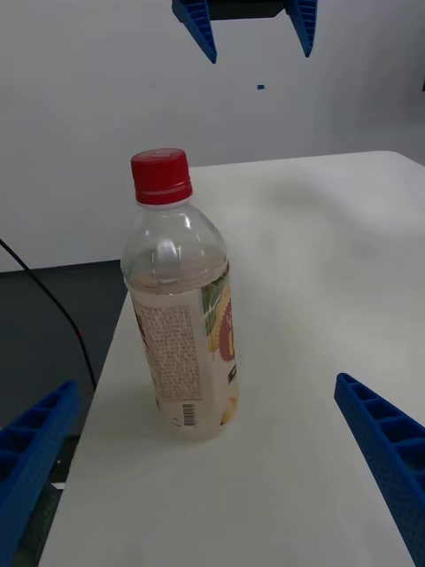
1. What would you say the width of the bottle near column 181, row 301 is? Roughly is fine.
roughly 0.06 m
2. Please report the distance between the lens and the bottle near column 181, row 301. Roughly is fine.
roughly 0.20 m
